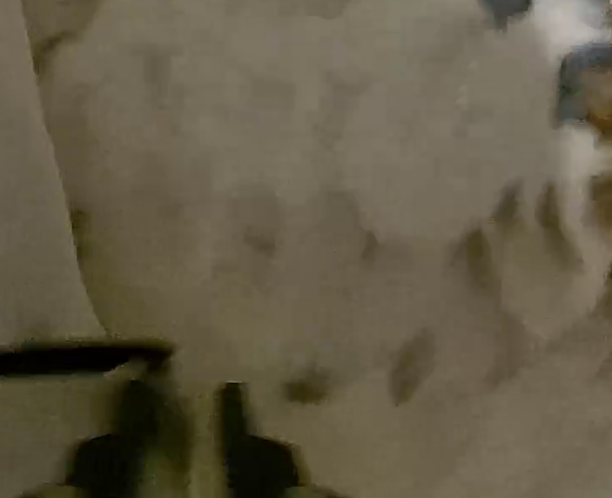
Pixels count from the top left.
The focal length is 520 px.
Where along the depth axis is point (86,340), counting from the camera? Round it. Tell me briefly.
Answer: The estimated depth of point (86,340) from the camera is 0.10 meters.
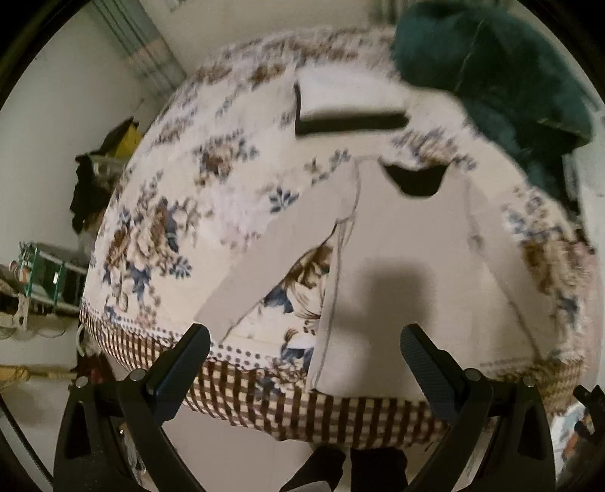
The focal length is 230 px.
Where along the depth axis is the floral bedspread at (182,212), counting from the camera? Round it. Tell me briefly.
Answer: The estimated depth of the floral bedspread at (182,212) from the camera is 0.55 meters.
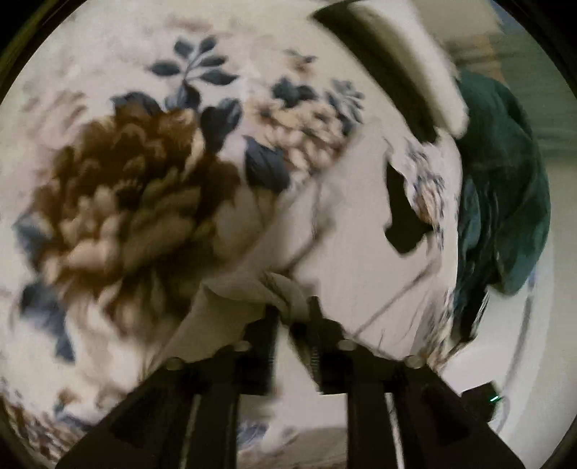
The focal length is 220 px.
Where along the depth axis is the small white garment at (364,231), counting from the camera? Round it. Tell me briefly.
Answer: The estimated depth of the small white garment at (364,231) from the camera is 0.23 meters.
